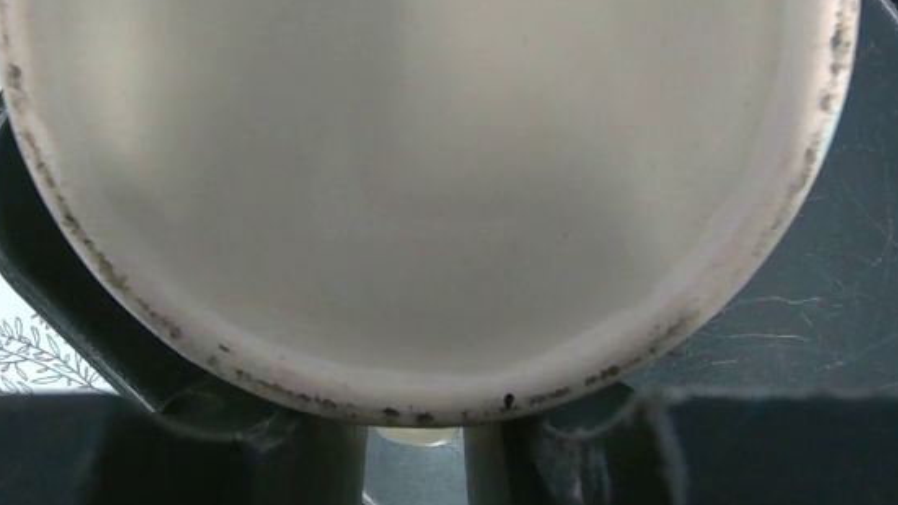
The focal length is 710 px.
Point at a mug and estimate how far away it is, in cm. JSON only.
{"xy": [424, 31], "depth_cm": 9.0}
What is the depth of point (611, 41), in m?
0.09
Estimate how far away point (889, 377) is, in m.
0.21
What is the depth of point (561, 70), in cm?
9.0
